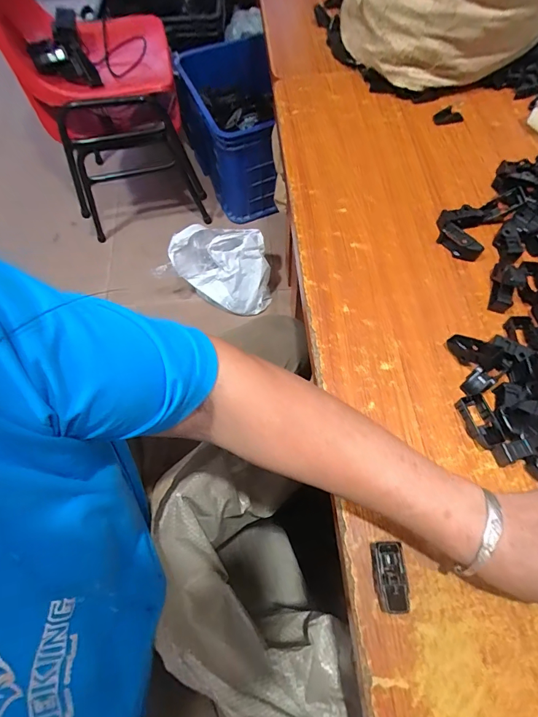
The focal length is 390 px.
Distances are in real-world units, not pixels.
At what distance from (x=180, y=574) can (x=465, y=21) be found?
77.8 centimetres

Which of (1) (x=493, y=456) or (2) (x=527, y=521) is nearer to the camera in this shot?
(2) (x=527, y=521)

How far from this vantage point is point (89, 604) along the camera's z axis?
269 millimetres

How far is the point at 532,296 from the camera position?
0.419 meters

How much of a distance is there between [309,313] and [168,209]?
3.425 ft

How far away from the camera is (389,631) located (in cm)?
30.5

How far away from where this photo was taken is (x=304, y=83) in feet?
2.072

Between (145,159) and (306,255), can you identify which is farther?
(145,159)

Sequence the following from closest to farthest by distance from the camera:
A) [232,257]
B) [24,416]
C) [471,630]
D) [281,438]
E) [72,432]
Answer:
[24,416] → [72,432] → [281,438] → [471,630] → [232,257]

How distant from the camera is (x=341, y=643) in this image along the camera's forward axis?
1.376ft

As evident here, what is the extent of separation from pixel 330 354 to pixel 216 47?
1215mm

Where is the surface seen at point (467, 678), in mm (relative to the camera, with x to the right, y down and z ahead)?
(149, 240, 294)

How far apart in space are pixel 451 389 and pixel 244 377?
23.1cm

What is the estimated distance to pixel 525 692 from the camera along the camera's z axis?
0.289m

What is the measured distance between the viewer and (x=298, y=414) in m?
0.278

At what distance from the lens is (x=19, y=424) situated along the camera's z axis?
0.624ft

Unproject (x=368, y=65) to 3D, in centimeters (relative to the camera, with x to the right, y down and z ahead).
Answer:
(15.1, -44.6, 59.8)

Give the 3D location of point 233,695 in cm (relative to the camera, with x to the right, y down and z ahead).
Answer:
(-3.4, 32.1, 37.3)

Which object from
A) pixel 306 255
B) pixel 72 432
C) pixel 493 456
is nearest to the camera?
pixel 72 432

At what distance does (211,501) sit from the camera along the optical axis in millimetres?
460

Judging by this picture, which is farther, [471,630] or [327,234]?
[327,234]

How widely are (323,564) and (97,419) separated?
74.8 centimetres

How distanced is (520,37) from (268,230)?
32.05 inches
